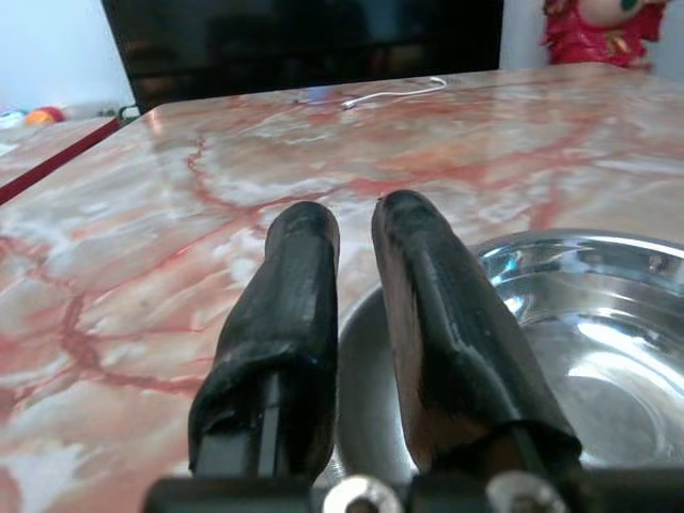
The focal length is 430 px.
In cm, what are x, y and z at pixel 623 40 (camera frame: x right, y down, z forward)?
(72.1, -54.1, 108.2)

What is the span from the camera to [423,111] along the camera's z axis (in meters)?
0.611

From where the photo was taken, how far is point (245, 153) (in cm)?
53.5

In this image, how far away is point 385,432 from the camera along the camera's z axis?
0.560 feet

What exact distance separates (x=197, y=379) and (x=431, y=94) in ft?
2.000

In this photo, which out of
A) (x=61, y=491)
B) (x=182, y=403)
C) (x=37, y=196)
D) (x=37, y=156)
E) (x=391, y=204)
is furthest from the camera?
(x=37, y=156)

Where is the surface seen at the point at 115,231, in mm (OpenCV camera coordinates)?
(-200, -20, 385)

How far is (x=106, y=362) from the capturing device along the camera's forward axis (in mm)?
244

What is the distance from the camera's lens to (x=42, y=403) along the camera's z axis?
8.80 inches

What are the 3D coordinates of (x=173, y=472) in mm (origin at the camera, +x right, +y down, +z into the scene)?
(-70, 93, 183)

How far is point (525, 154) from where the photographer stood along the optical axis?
0.437m

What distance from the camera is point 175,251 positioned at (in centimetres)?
34.1

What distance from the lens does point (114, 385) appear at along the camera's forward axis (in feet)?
0.749

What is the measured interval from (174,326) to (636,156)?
432mm

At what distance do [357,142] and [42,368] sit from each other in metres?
0.390

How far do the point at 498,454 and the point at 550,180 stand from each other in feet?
1.209

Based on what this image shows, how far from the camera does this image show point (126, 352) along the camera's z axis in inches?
9.81

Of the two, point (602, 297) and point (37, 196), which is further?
point (37, 196)

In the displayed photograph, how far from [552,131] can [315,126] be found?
0.302 m

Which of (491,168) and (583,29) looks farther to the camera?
(583,29)

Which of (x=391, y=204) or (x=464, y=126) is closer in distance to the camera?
(x=391, y=204)

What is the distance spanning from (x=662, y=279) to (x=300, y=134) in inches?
18.20

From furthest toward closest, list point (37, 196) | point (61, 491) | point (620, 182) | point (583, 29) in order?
point (583, 29) > point (37, 196) > point (620, 182) > point (61, 491)
